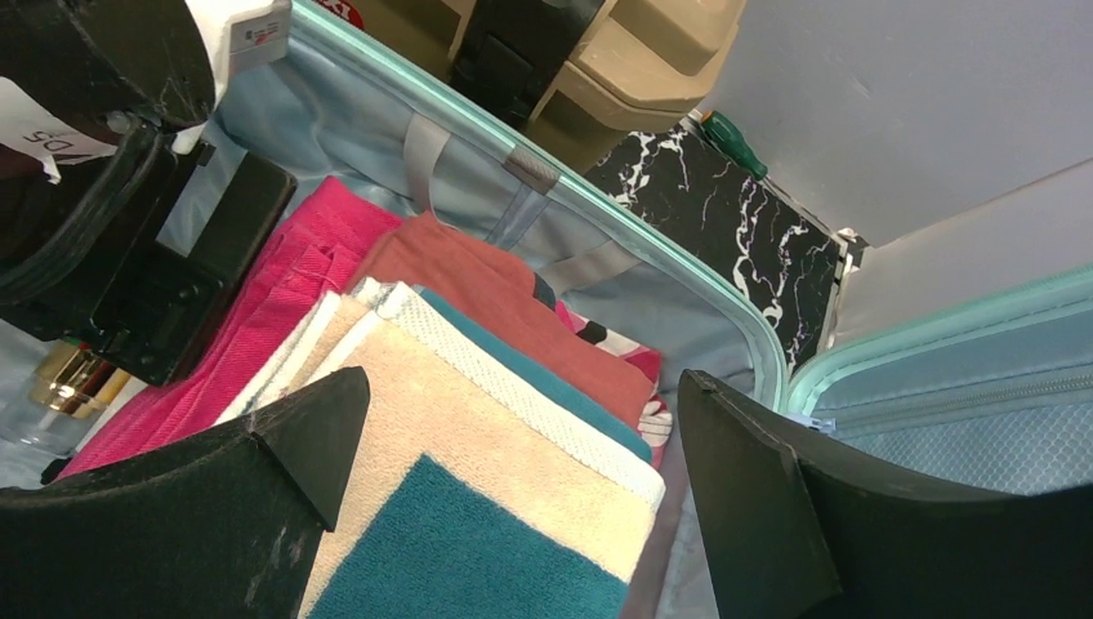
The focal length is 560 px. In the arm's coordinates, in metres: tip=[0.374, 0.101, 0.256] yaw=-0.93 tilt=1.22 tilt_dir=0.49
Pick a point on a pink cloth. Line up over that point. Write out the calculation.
Pink cloth: at (316, 248)
Spot straight below the gripper: (443, 423)
Offset right in the image ≈ -0.058 m
Offset up in the image ≈ 0.092 m
Image right, in the arm's axes = (cos(yaw), sin(yaw)) = (cos(-0.93), sin(-0.93)) = (0.598, -0.802)
Image up, in the arm's axes = (-sin(yaw), cos(yaw)) = (0.802, 0.598)
Move = offset right × image right + offset up × image up = -0.058 × (0.598, -0.802) + 0.092 × (0.802, 0.598) = (0.039, 0.102) m
Goal = tip + move = (0.374, 0.101) + (0.039, 0.102) = (0.413, 0.203) m
Distance to move = √(0.039² + 0.102²) = 0.109 m
Lined up before moving (within 0.02 m)? 0.109 ≥ 0.02, so no
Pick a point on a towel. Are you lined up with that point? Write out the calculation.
Towel: at (427, 257)
Spot straight below the gripper: (443, 423)
Offset right in the image ≈ -0.004 m
Offset up in the image ≈ 0.090 m
Image right, in the arm's axes = (cos(yaw), sin(yaw)) = (cos(-0.93), sin(-0.93)) = (0.598, -0.802)
Image up, in the arm's axes = (-sin(yaw), cos(yaw)) = (0.802, 0.598)
Move = offset right × image right + offset up × image up = -0.004 × (0.598, -0.802) + 0.090 × (0.802, 0.598) = (0.070, 0.057) m
Goal = tip + move = (0.374, 0.101) + (0.070, 0.057) = (0.444, 0.158) m
Distance to move = √(0.070² + 0.057²) = 0.090 m
Lined up (within 0.02 m)? 0.090 ≥ 0.02, so no
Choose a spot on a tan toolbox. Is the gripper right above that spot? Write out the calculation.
Tan toolbox: at (636, 76)
Spot straight below the gripper: (443, 423)
Offset right in the image ≈ 0.079 m
Offset up in the image ≈ 0.168 m
Image right, in the arm's axes = (cos(yaw), sin(yaw)) = (cos(-0.93), sin(-0.93)) = (0.598, -0.802)
Image up, in the arm's axes = (-sin(yaw), cos(yaw)) = (0.802, 0.598)
Move = offset right × image right + offset up × image up = 0.079 × (0.598, -0.802) + 0.168 × (0.802, 0.598) = (0.182, 0.037) m
Goal = tip + move = (0.374, 0.101) + (0.182, 0.037) = (0.556, 0.138) m
Distance to move = √(0.182² + 0.037²) = 0.186 m
Lined up (within 0.02 m)? 0.186 ≥ 0.02, so no
